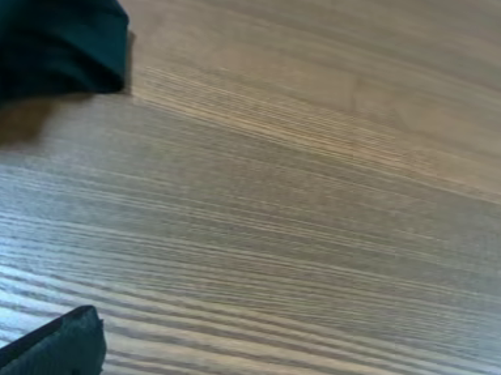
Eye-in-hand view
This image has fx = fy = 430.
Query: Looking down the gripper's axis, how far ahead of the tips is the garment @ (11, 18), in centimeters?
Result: 16 centimeters.
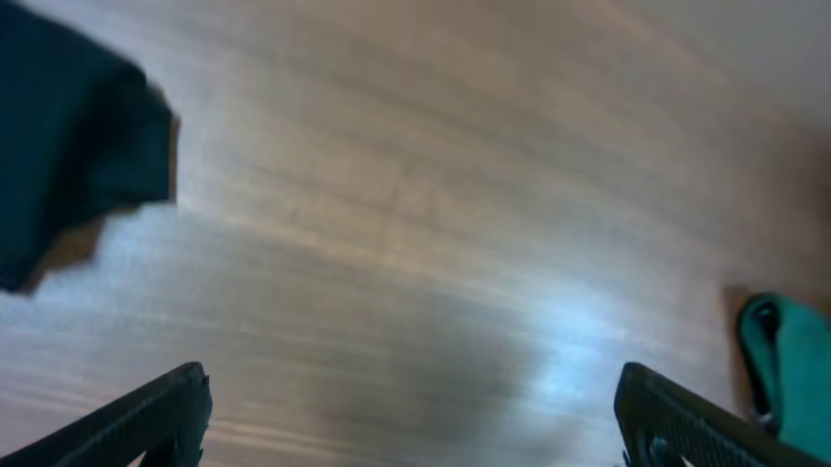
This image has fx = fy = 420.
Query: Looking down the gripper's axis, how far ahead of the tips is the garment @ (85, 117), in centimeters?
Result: 17 centimeters.
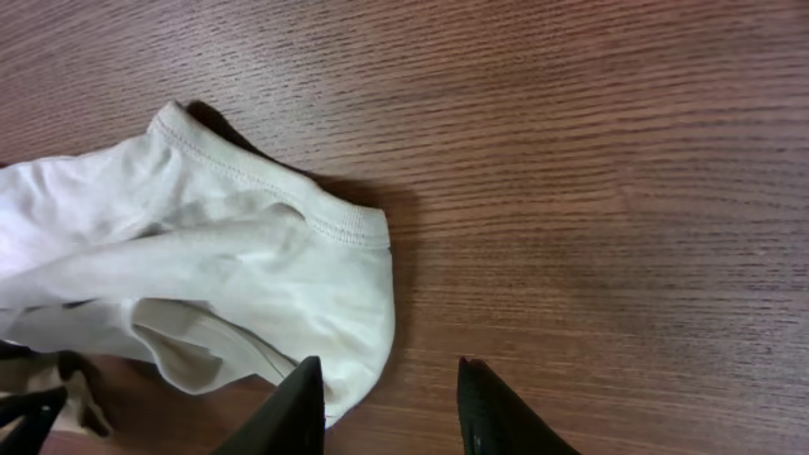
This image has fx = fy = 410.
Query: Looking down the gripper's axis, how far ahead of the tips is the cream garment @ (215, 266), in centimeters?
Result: 9 centimeters.
